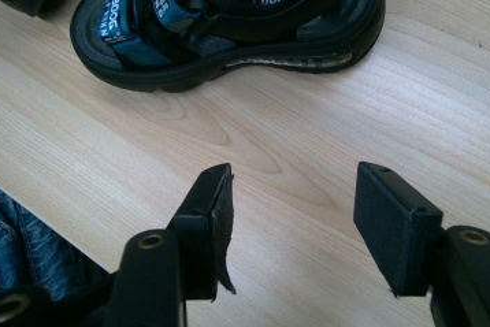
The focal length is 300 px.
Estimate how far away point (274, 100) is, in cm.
19.7
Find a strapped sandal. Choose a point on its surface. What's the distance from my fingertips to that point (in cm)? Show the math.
Where the fingertips would meet: pixel (294, 181), depth: about 11.2 cm
Strapped sandal: pixel (164, 44), depth: about 16.4 cm
Ahead = object depth - fingertip depth = 16.4 - 11.2 = 5.2 cm
Right of the fingertips: about -6.7 cm
Down from the fingertips: about -7.3 cm
Distance = sqrt(ahead^2 + right^2 + down^2) = sqrt(5.2^2 + (-6.7)^2 + (-7.3)^2) = 11.2 cm
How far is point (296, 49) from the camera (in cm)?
17.1
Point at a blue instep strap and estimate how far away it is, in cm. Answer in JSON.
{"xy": [138, 52], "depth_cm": 16.4}
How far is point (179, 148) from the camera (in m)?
0.20
